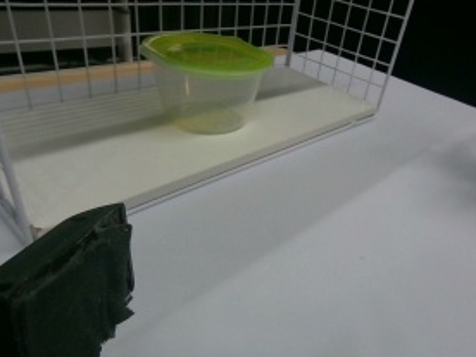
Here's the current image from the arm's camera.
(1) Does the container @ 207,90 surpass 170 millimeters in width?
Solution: No.
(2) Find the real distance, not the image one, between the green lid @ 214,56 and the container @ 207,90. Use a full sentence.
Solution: The actual distance between the green lid @ 214,56 and the container @ 207,90 is close to 59 millimeters.
